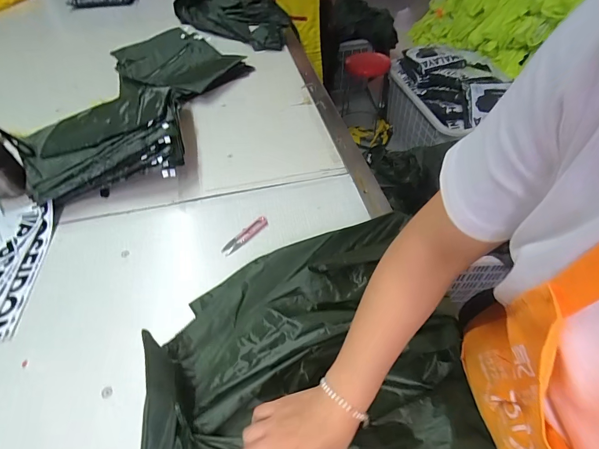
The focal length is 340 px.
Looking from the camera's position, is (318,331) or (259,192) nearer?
(318,331)

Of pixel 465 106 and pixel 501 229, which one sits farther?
pixel 465 106

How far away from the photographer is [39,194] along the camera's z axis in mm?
660

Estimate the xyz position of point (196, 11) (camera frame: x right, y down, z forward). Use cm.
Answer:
(-37.8, -78.5, 124.8)

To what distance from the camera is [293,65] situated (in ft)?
3.703

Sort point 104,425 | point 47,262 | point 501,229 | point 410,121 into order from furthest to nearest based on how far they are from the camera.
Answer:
point 410,121 > point 47,262 > point 104,425 > point 501,229

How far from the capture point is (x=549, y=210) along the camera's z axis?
219 millimetres

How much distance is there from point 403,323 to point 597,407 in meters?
0.170

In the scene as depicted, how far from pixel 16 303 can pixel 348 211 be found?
0.590 meters

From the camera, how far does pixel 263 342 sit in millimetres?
458

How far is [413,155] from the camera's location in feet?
4.662

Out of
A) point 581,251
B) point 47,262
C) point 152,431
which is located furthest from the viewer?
point 47,262

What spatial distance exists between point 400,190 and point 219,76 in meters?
0.732

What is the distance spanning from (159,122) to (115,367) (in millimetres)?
482

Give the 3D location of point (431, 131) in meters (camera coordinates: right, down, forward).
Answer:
(0.686, -0.485, 1.762)

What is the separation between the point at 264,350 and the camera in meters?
0.454

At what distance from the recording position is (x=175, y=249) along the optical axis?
2.037 feet

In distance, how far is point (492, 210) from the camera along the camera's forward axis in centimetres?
27.1

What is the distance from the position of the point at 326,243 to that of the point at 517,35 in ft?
8.299

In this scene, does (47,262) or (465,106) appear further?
(465,106)

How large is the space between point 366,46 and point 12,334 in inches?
95.22

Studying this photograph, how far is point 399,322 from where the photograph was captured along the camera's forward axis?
36.6 centimetres

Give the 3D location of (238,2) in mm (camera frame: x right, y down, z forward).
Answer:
(-250, -911, 1390)
